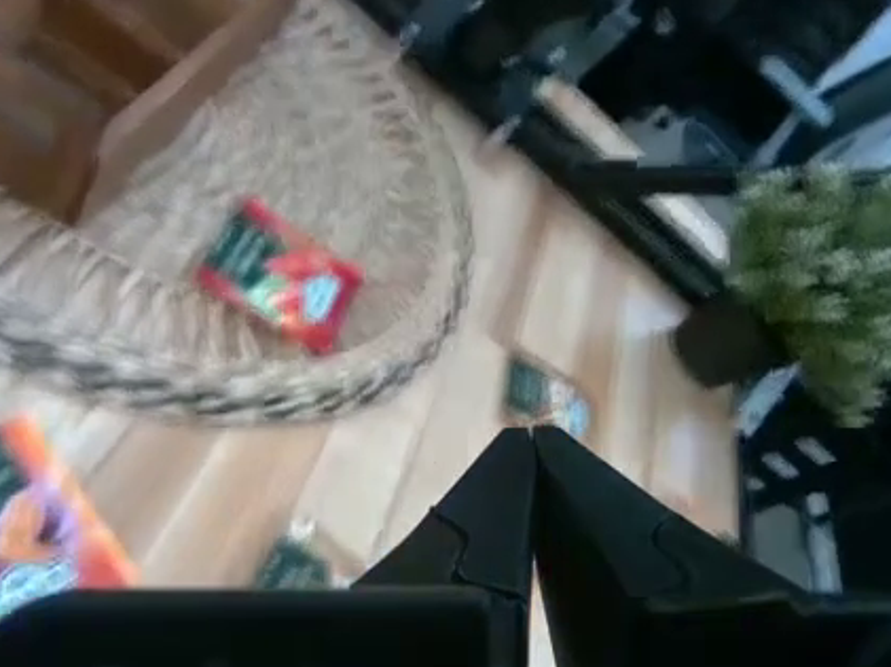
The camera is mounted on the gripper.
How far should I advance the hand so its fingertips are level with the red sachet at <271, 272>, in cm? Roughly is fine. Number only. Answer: 25
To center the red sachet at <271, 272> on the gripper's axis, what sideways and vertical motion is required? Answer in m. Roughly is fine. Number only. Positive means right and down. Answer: -0.11, 0.03
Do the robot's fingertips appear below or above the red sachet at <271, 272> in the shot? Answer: below
